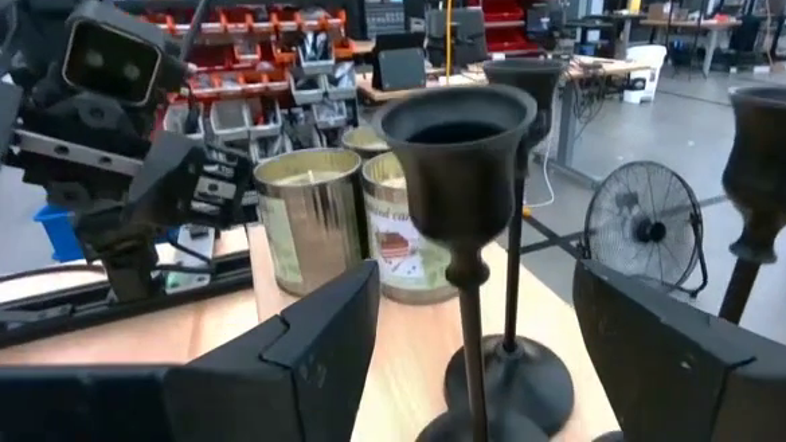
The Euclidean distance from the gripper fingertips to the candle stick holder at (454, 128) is 3.8 centimeters.
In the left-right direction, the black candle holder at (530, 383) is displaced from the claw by 3.8 centimeters right.
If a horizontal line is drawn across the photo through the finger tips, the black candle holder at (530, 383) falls below it.
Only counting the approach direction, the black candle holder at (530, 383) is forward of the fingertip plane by 7.5 centimeters.
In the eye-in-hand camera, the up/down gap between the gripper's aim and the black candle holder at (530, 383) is 10.5 centimeters down.
